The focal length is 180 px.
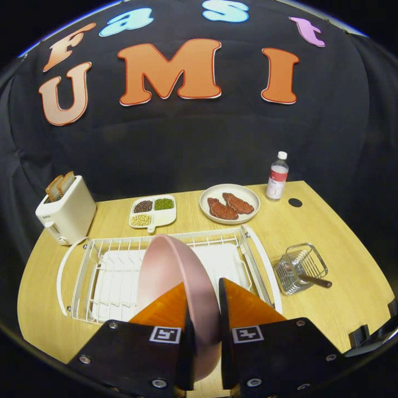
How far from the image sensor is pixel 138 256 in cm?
42.1

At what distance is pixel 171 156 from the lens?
2.179ft

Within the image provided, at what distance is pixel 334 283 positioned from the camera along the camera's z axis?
0.959 ft

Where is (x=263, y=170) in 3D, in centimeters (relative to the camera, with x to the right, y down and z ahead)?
(27.1, -14.0, 72.4)

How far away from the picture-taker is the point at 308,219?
0.498m

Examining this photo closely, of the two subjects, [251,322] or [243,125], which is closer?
[251,322]

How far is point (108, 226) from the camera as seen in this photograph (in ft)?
1.719

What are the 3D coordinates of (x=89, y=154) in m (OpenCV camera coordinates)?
(-0.445, -0.211, 0.619)

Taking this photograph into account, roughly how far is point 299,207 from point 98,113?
2.653ft

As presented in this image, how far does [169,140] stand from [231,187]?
300mm

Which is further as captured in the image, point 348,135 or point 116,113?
point 348,135

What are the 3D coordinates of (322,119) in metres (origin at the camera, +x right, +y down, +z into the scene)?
(0.520, -0.402, 0.567)

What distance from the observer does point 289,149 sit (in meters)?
0.669

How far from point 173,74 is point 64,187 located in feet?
1.746

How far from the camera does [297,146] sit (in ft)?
2.159

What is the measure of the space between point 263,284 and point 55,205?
54.6cm

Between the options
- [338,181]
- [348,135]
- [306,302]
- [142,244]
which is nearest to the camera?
[306,302]

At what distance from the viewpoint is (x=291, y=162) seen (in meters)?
0.707

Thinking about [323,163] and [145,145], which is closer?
[145,145]

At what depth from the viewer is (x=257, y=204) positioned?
0.556 metres

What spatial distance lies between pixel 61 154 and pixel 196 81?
0.640m

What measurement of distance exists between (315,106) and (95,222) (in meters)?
0.984

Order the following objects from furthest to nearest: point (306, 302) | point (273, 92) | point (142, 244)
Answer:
point (273, 92)
point (142, 244)
point (306, 302)
